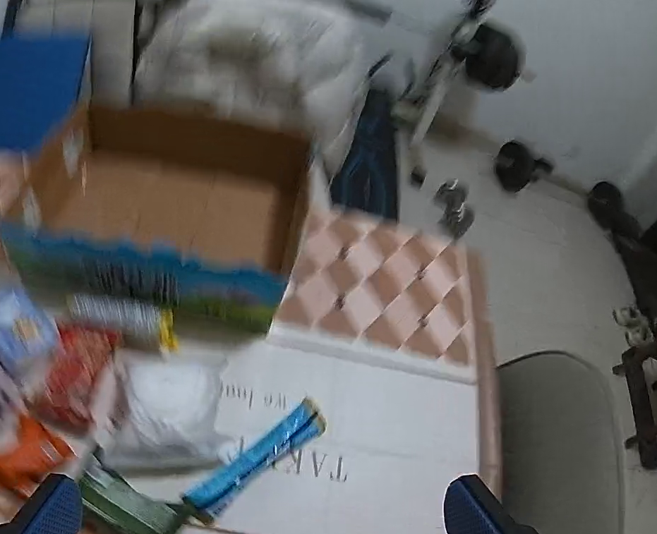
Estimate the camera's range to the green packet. Around 31.6 cm
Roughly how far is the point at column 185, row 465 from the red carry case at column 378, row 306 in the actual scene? No red carry case in view
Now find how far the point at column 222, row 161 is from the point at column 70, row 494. Around 54.9 cm
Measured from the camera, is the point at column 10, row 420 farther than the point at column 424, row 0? Nope
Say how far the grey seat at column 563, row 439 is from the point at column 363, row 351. Around 30.4 cm
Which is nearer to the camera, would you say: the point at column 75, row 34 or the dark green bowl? Not visible
